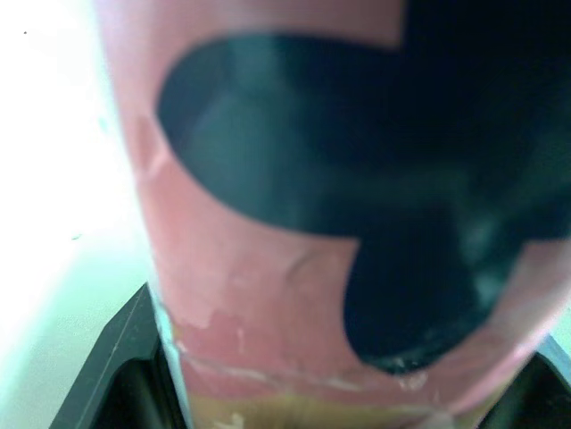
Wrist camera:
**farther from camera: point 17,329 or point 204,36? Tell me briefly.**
Probably point 17,329.

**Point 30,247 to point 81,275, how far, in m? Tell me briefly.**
Estimated: 0.024 m.

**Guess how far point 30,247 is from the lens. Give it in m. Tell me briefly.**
0.121 m.

